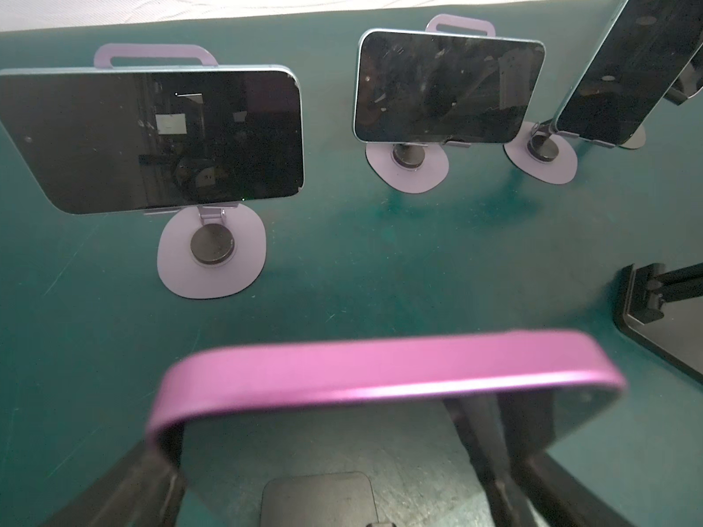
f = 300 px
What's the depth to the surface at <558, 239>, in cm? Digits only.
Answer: 29.5
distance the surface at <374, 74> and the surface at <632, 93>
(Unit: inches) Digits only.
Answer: 9.0
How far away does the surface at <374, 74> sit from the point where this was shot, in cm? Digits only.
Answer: 21.1
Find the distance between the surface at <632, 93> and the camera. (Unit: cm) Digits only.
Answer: 26.1
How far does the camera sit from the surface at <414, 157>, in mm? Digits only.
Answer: 302
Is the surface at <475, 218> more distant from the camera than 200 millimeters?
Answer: yes
